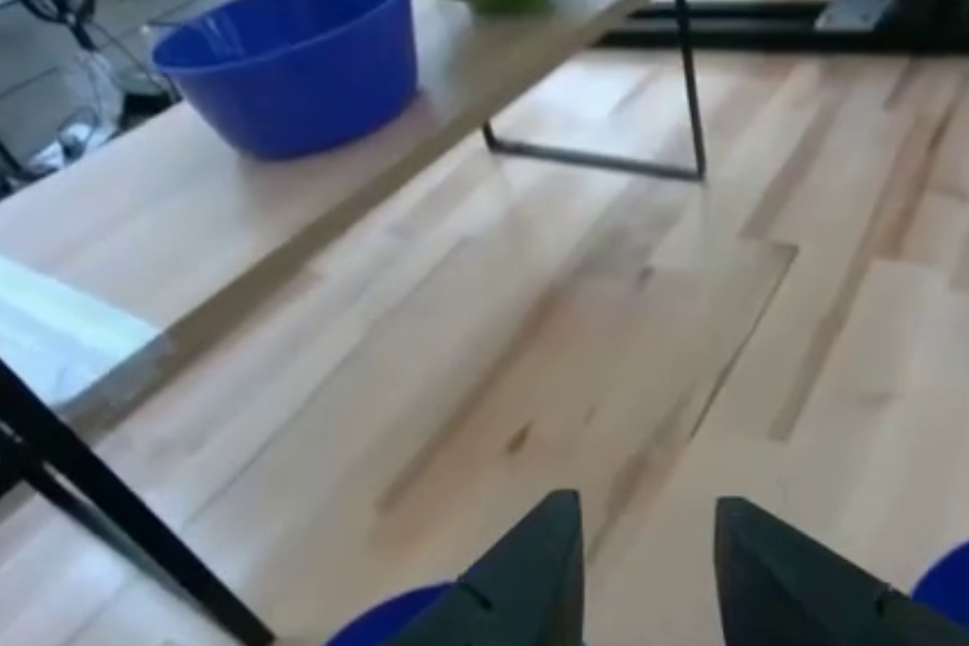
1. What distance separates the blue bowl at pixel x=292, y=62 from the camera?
0.286 m
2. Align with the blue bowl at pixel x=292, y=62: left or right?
left
